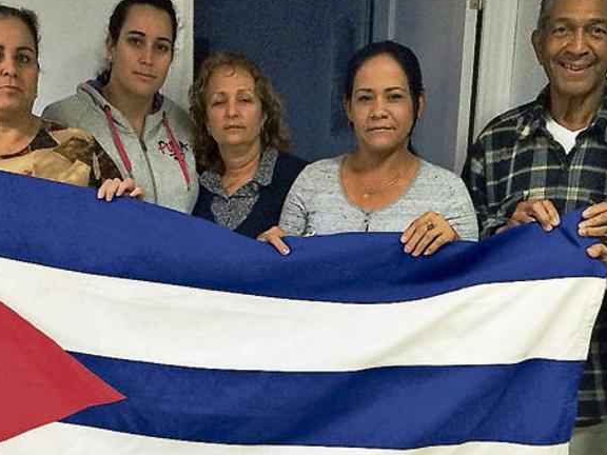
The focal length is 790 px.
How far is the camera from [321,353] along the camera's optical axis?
5.32 ft

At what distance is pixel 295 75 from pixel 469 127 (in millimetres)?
904

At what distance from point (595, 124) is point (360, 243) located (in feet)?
2.04

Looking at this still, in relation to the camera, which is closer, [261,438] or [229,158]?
[261,438]

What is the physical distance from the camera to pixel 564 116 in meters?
1.87

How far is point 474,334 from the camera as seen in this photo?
5.26ft

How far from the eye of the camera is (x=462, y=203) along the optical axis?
1.75 m

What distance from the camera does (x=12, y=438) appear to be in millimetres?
1579

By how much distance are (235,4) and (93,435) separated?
2.09m

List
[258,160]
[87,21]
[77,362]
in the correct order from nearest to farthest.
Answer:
[77,362], [258,160], [87,21]

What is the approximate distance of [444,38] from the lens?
285 cm

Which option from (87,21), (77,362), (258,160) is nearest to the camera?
(77,362)

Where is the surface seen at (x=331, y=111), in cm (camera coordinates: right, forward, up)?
(12, 342, 50)

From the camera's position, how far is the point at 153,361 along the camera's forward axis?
63.1 inches

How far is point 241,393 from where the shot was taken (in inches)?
63.4

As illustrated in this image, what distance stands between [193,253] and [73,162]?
386 mm

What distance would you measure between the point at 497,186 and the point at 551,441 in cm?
59

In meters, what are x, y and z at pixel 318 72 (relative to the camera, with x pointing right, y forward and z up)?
(0.06, 3.37, 0.66)

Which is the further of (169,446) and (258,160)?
(258,160)

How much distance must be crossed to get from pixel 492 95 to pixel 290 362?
1.42m

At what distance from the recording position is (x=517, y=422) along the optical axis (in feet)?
5.26

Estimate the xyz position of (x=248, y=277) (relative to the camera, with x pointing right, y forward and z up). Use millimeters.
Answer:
(-114, 1625, -103)

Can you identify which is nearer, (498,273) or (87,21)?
(498,273)
